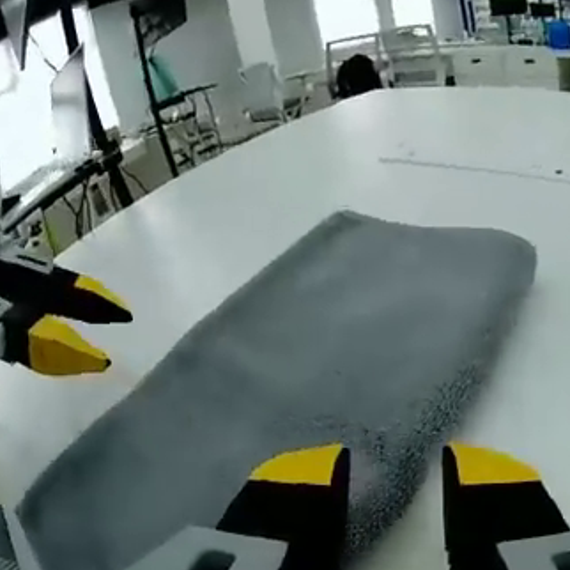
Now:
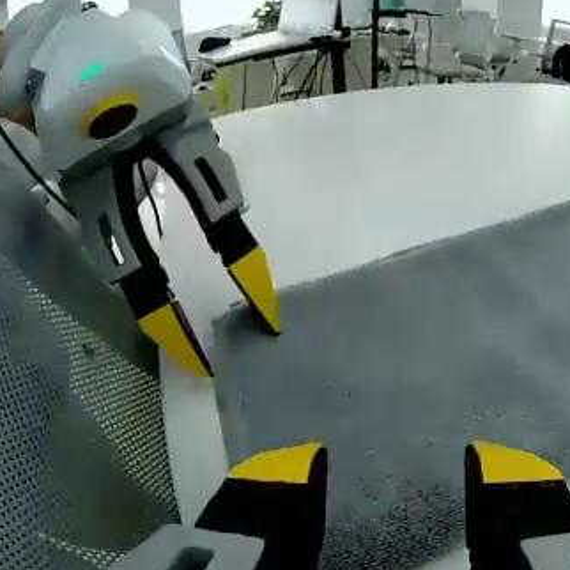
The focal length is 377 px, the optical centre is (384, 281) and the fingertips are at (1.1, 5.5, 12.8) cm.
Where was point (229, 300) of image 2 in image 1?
[51, 456]
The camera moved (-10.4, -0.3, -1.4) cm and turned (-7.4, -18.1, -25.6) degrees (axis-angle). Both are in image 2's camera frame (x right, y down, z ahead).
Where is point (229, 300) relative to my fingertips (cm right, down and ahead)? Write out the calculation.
Same point in image 1: (51, 456)
Lens distortion: too large to triangulate
Depth ≈ 24.8 cm
Right of the camera ≈ -10.9 cm
Down from the camera ≈ 1.3 cm
From the fingertips = (right, down, depth) - fingertips = (-10.9, 1.3, 24.8) - (1.1, 5.5, 12.8) = (-12.0, -4.2, 12.0) cm
Between the fingers? no
